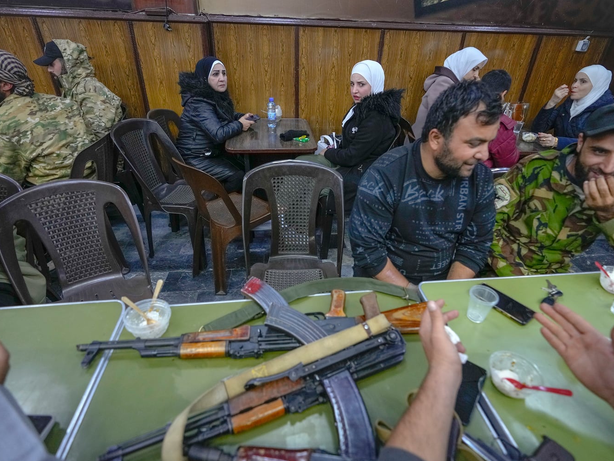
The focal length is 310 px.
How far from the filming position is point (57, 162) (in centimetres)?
286

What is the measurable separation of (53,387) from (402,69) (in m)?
4.99

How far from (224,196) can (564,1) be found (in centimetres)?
541

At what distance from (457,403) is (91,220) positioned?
82.0 inches

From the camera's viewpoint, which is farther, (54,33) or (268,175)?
(54,33)

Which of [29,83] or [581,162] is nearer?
[581,162]

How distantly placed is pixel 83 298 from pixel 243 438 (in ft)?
5.08

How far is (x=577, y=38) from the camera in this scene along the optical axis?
4.48m

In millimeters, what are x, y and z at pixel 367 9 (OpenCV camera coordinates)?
(797, -2902, 4052)

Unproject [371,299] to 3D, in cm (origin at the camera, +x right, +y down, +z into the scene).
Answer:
(26, 28, 126)

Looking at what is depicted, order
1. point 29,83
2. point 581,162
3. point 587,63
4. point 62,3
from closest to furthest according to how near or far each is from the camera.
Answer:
point 581,162 < point 29,83 < point 62,3 < point 587,63

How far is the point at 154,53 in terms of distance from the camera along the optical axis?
4066 mm

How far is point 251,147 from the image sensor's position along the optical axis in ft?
10.4

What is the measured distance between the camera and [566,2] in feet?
13.9

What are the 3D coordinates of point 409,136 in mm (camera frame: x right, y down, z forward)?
(1248, -1139, 3740)

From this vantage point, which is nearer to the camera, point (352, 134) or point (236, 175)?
point (352, 134)

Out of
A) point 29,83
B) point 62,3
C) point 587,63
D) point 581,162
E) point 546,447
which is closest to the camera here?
point 546,447

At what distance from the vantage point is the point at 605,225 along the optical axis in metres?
1.63

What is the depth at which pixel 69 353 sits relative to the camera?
114cm

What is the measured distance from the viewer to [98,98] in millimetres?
3608

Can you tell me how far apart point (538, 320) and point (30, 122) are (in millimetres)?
3771

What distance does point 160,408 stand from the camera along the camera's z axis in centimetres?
98

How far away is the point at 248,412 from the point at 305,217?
1.41m
